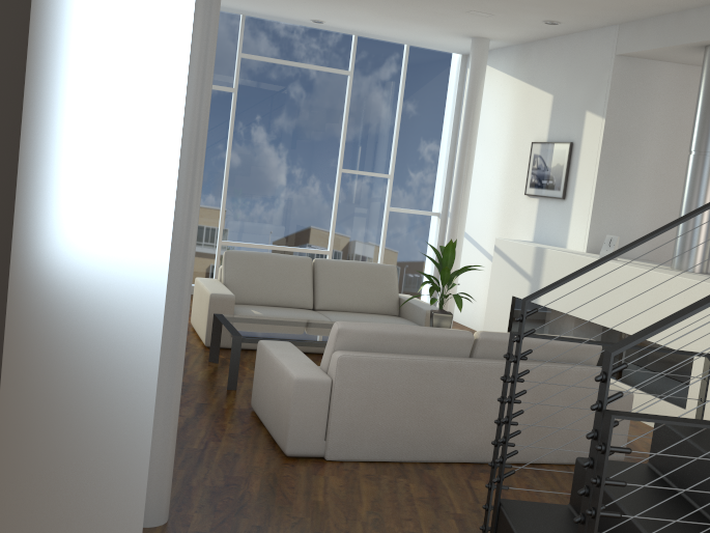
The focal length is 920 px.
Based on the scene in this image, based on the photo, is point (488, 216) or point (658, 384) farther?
point (488, 216)

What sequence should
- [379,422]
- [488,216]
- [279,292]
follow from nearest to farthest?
[379,422] → [279,292] → [488,216]

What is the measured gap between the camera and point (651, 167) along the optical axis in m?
6.30

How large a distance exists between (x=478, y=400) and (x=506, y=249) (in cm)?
302

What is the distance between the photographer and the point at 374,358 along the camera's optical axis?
3.74 m

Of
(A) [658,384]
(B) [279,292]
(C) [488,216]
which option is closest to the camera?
(A) [658,384]

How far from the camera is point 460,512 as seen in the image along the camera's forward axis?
3.32 metres

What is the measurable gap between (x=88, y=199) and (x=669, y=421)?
1556mm

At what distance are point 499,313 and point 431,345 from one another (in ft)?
9.87

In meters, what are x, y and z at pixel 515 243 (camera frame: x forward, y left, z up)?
(6.66, -1.17, 0.17)

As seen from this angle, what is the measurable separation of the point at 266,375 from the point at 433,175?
4790 mm

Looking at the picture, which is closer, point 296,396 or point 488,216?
point 296,396

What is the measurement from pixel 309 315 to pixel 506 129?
2673 millimetres

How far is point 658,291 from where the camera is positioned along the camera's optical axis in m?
5.07

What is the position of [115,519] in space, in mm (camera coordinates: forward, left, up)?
(857, 222, -235)

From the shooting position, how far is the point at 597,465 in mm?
2048

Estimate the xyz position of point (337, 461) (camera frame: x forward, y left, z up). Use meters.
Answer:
(3.75, 0.07, -0.80)

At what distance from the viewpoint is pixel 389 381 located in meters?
3.77

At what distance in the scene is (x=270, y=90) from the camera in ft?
26.2

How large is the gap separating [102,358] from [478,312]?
7.10 metres

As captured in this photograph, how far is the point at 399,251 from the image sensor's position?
28.1ft

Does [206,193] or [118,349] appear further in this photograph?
[206,193]

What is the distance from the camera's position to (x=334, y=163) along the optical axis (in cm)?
826
